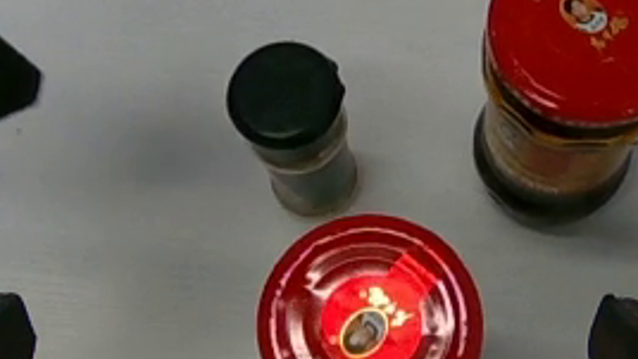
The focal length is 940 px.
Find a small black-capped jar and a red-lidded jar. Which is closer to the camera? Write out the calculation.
Small black-capped jar: pixel (282, 91), depth ≈ 32.8 cm
Red-lidded jar: pixel (372, 300), depth ≈ 27.2 cm
Compare the depths: 27.2 < 32.8
Answer: red-lidded jar
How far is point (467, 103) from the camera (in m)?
0.43
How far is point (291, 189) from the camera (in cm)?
38.0
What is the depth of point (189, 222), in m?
0.42
